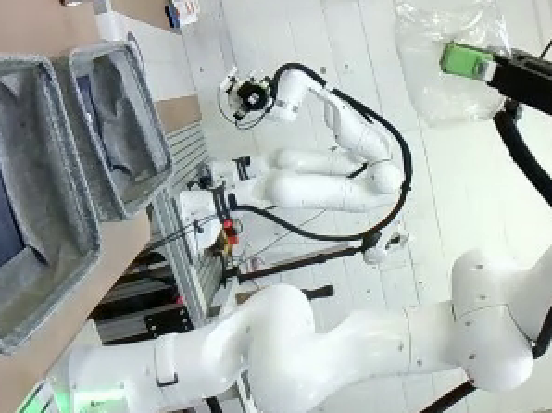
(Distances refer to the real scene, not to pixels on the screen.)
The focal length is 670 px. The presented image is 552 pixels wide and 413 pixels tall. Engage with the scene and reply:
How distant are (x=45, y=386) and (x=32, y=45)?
48.0 cm

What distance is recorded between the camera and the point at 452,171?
3628 mm

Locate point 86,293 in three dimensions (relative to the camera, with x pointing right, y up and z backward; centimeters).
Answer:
(-24.0, -10.7, -82.1)

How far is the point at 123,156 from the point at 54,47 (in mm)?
214

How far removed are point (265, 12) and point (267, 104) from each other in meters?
1.730

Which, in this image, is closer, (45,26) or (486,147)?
(45,26)

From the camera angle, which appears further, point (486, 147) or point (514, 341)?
point (486, 147)

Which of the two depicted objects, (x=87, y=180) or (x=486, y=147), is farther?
(x=486, y=147)

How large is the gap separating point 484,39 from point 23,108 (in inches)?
18.18

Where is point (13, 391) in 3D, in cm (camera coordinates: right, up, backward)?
(-24.7, -16.9, -58.0)

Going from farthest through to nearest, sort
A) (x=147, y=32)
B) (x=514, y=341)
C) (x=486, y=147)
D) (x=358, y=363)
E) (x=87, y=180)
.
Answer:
1. (x=486, y=147)
2. (x=147, y=32)
3. (x=358, y=363)
4. (x=514, y=341)
5. (x=87, y=180)

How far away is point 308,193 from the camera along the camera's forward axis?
218.6 centimetres

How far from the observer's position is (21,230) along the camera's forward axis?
2.189ft

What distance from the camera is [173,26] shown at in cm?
297.2

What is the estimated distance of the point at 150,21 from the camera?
2492mm

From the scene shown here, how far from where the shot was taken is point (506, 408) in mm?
3840

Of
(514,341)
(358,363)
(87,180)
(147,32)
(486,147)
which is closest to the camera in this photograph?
(87,180)

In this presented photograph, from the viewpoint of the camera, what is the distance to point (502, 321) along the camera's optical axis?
86.9 centimetres

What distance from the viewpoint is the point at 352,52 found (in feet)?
11.984

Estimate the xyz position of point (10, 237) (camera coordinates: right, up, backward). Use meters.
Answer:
(-0.269, -0.028, -0.645)

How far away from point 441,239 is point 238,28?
1.636 meters

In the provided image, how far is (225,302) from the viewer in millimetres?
2427

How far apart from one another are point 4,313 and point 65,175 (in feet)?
0.573
